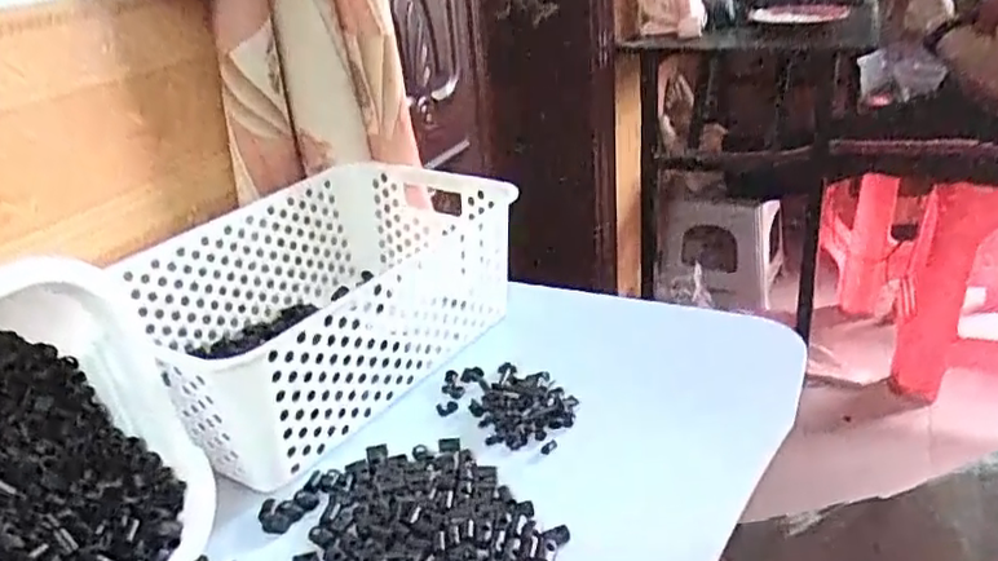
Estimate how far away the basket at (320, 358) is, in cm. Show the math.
Endpoints: (158, 366), (519, 189)
Actual size ≈ 32.0 cm
Size in the image = √((519 − 158)² + (366 − 189)²) = 402 px
Focal length ≈ 780 px
Distance = focal length × actual size ÷ size in the image = 780 × 32.0 ÷ 402 = 62.1 cm
